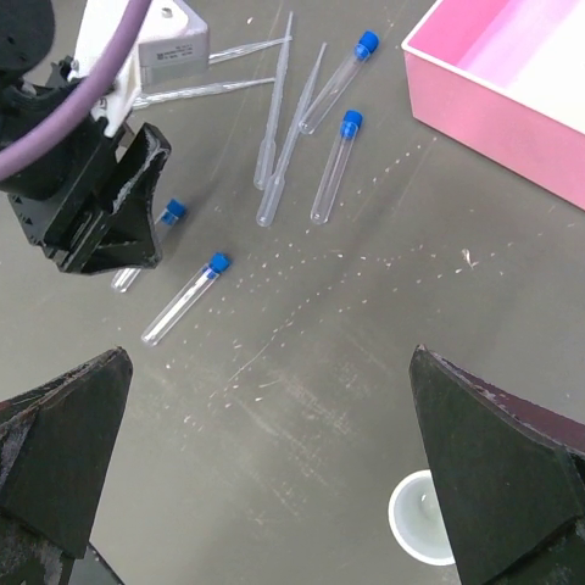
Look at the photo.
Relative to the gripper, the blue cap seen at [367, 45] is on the right.
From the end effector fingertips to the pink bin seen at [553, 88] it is 11 in.
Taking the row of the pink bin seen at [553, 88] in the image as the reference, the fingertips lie below it.
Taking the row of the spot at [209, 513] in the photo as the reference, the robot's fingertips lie above it.
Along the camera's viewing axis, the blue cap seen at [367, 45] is 14 in out.
